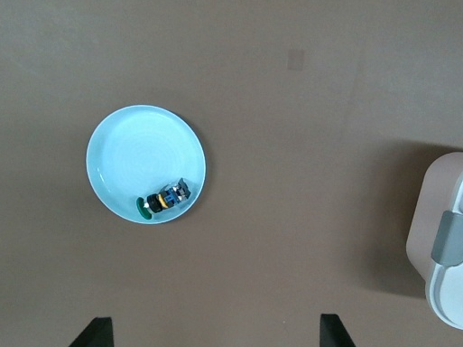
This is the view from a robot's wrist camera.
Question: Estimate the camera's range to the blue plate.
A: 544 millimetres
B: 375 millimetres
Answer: A

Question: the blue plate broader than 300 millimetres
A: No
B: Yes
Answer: A

